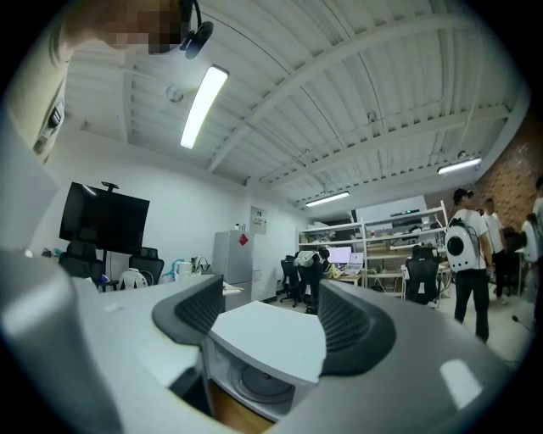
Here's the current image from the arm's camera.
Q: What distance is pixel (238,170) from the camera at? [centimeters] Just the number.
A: 296.1
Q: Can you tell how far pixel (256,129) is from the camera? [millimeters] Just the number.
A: 1773
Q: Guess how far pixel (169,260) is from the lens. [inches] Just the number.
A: 67.8
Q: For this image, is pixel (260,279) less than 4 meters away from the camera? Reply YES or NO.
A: YES
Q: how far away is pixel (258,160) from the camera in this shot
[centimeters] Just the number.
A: 263.2
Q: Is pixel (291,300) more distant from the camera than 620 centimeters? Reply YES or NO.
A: NO
